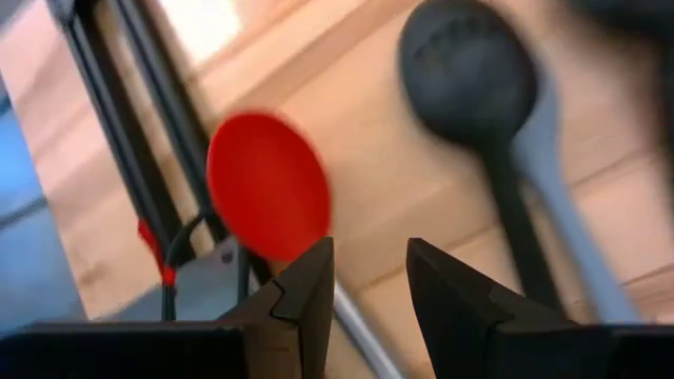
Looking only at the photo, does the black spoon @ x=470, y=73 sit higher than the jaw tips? yes
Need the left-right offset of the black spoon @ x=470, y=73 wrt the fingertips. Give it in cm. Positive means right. +6.8
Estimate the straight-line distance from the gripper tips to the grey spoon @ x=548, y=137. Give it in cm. 15.7
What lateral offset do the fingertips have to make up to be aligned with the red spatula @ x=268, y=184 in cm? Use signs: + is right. -5.7
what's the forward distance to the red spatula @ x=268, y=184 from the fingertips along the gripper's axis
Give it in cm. 11.4
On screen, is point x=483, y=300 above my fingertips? no
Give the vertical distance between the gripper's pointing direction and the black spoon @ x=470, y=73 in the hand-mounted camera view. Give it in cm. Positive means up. +5.3
